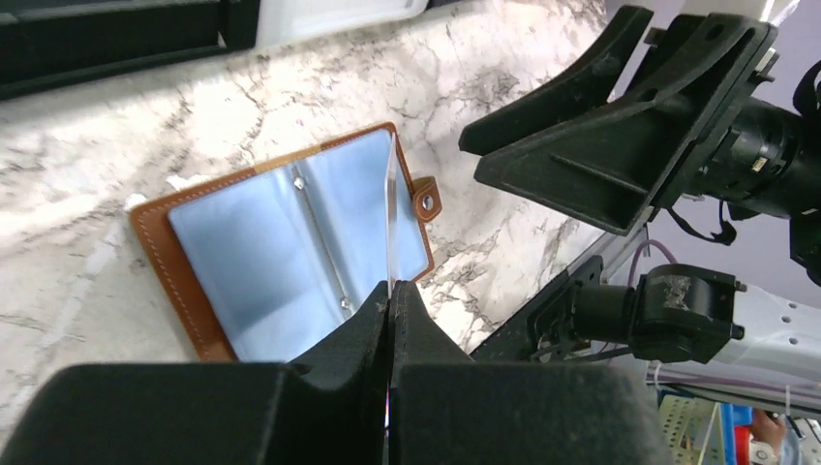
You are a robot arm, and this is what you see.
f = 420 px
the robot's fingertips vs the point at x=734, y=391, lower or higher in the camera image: higher
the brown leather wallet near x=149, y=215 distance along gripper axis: 0.032 metres
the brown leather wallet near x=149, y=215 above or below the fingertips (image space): above
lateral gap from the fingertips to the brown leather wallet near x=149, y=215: 0.097 metres to the left
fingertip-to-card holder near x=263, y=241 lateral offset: 0.064 metres to the left
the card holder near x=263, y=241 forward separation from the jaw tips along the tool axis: 0.046 metres
